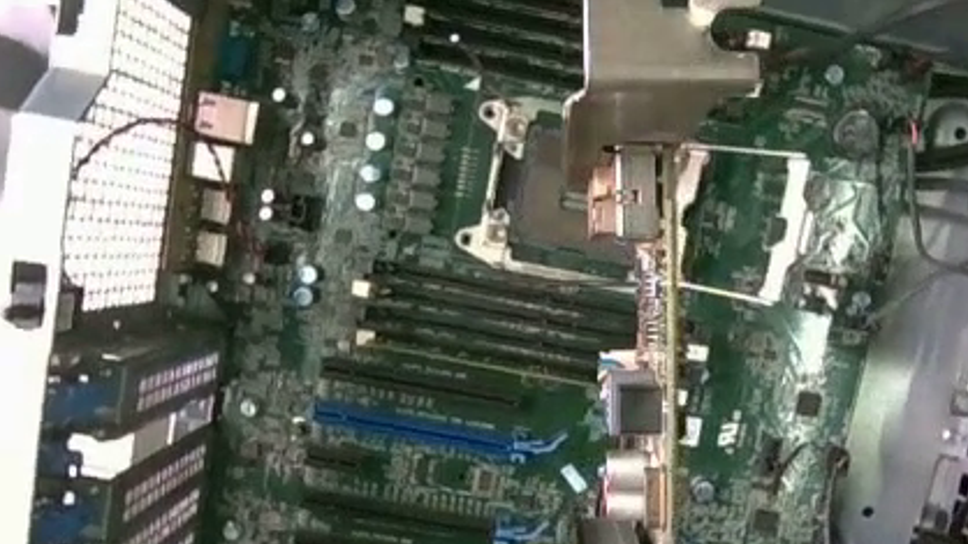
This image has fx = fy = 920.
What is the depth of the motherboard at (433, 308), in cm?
41.1
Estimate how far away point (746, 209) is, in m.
0.412
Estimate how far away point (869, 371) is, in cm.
43.6
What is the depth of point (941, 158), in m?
0.423
